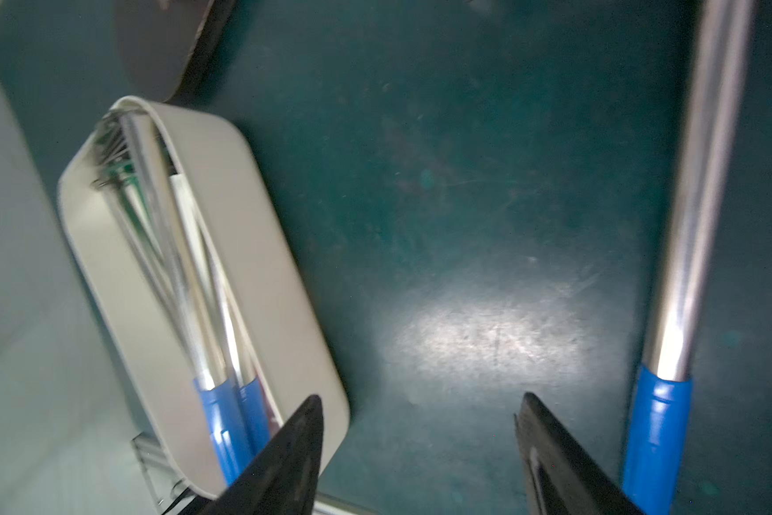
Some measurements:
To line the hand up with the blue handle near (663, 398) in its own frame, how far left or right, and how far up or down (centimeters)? right: 14.4; down: 6.4
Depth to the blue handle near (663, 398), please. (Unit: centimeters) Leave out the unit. 17.2
